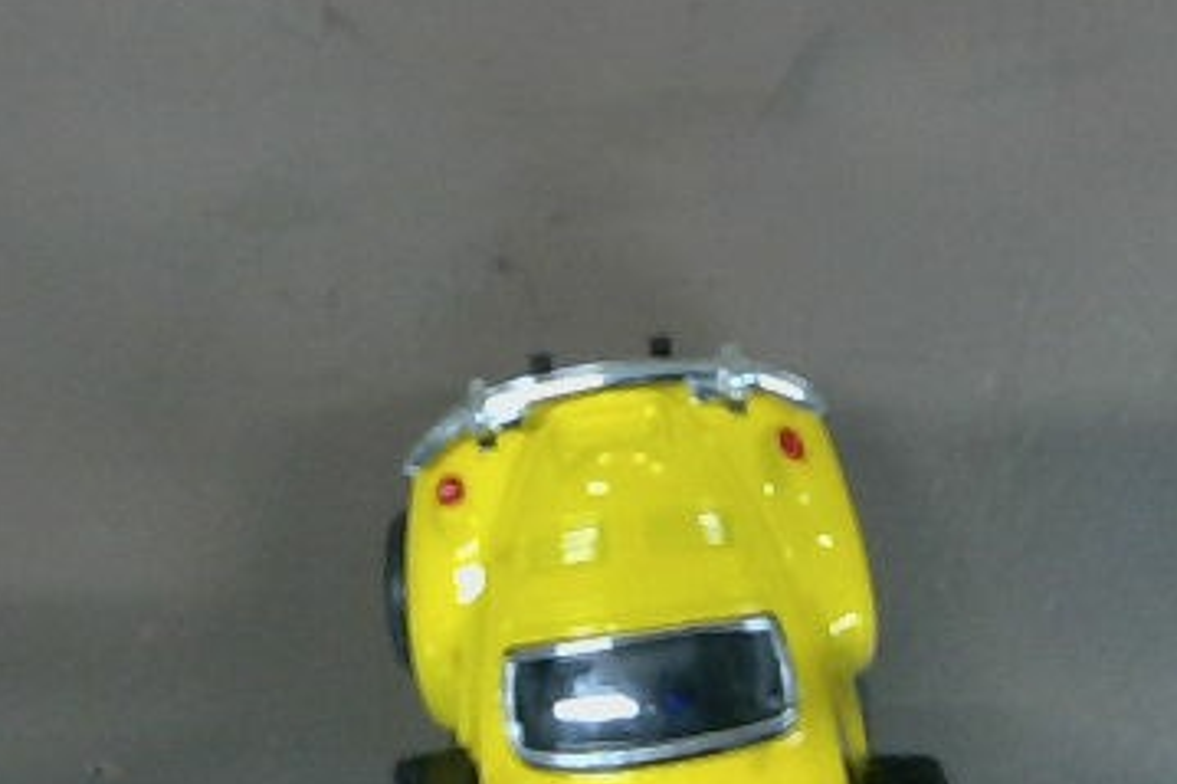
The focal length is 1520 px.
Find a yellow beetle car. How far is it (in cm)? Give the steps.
Location: (634, 621)
Opposite edges: (455, 732), (860, 709)
Apparent span = √((860 − 455)² + (732 − 709)²) = 406 px
Real span ≈ 4.0 cm
Depth = focal length × real span / apparent span = 1520 × 4.0 / 406 = 15.0 cm
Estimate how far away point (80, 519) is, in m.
0.180
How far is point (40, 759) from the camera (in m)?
0.194
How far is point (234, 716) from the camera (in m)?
0.192
